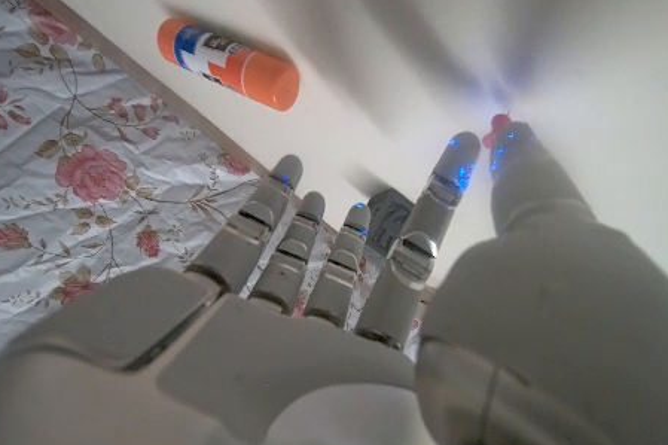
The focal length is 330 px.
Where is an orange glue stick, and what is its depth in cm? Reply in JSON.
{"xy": [229, 63], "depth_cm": 20.4}
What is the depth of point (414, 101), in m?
0.18
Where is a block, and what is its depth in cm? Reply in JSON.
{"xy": [386, 215], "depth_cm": 28.8}
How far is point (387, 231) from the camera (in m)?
0.29
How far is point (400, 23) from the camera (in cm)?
13.9
